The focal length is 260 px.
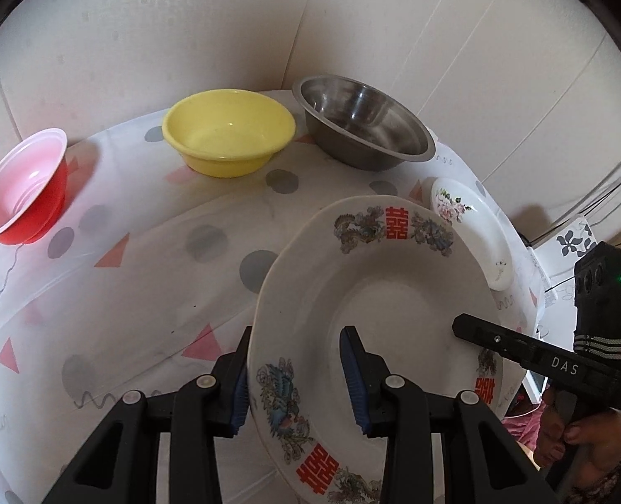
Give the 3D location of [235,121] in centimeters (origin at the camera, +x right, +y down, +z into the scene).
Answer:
(-7.8, -14.1, 23.8)

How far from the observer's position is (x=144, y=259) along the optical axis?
162mm

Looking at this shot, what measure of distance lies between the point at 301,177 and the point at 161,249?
0.14 meters

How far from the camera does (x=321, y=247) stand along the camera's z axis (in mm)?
121

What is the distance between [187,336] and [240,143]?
0.611 feet

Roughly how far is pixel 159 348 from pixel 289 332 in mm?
101

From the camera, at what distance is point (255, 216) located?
20.8cm

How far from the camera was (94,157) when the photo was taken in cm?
19.1

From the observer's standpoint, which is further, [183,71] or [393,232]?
[183,71]

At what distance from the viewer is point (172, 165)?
212 millimetres

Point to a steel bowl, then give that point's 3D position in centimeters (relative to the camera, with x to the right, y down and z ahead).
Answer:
[365,121], at (7.8, -18.3, 31.8)

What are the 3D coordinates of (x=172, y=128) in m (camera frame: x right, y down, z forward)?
(-0.119, -0.110, 0.180)

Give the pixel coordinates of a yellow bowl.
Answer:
[228, 129]

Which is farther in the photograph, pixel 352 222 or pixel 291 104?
pixel 291 104

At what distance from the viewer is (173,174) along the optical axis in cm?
20.7

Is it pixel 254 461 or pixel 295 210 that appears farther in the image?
pixel 295 210

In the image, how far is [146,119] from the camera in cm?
24.0

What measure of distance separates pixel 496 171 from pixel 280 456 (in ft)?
3.23

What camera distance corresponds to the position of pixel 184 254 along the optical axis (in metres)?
0.17
